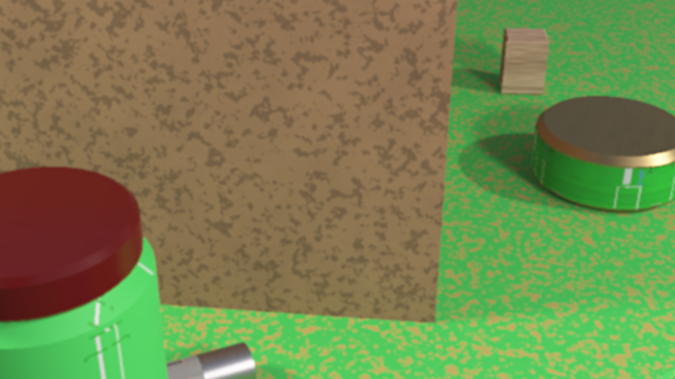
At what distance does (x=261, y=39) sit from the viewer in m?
0.382

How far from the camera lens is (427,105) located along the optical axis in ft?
1.277

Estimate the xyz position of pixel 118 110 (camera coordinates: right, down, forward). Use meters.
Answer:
(-0.093, -0.034, 0.404)

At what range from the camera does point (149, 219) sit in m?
0.431

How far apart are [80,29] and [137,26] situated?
0.079ft

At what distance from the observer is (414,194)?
41.1cm

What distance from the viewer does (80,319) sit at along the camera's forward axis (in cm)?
26.3

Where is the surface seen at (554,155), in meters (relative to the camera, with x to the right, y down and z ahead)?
(0.119, -0.019, 0.530)

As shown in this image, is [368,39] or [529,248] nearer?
[368,39]

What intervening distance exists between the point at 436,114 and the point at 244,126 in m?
0.080

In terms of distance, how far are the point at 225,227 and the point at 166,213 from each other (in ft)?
0.090

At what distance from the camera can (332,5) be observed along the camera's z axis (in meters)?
0.372

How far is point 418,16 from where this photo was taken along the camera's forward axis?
371 mm

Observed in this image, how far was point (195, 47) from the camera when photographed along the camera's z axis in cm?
38.6

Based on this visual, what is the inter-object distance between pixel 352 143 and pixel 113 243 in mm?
156
